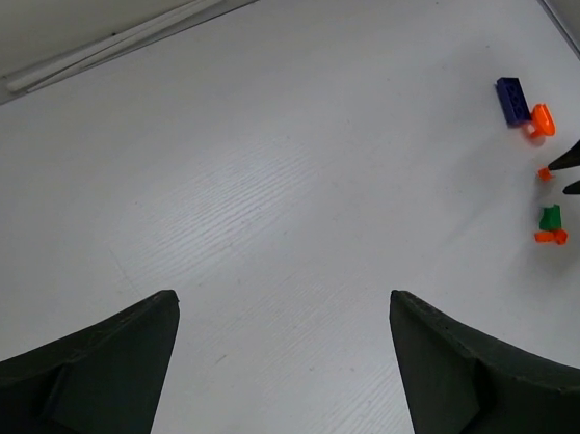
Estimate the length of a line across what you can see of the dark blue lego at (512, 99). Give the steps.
True span ≈ 6.8 cm
Endpoints: (505, 76), (520, 124)
Span in the image = √((520 − 505)² + (124 − 76)²) = 50 px
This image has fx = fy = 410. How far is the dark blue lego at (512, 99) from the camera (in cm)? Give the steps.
Depth = focal length × true span ÷ span in the image = 410 × 6.8 ÷ 50 = 55.8 cm
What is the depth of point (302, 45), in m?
0.443
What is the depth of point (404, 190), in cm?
44.8
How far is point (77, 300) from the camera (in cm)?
31.4
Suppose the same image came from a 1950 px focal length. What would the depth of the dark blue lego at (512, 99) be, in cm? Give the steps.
Depth = focal length × true span ÷ span in the image = 1950 × 6.8 ÷ 50 = 265.2 cm
